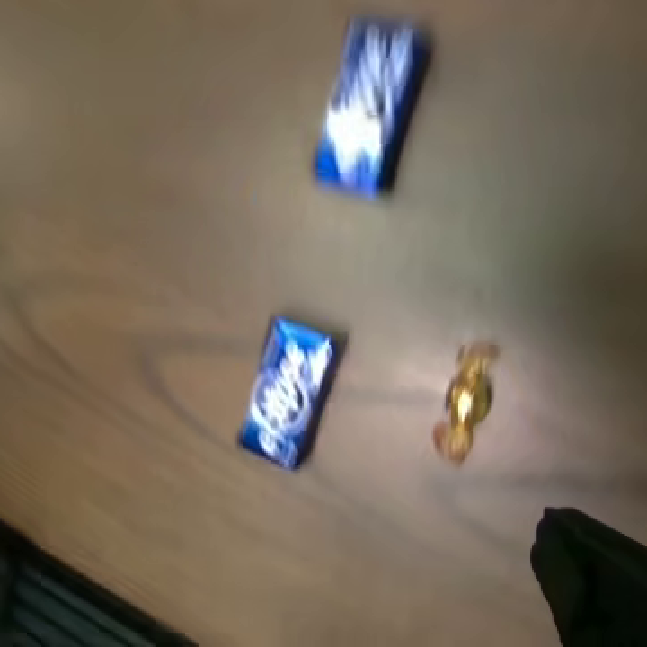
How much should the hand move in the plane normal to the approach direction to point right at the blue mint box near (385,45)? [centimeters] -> 4.9 cm right, 6.1 cm up
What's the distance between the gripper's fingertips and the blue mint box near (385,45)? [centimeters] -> 23.6 cm
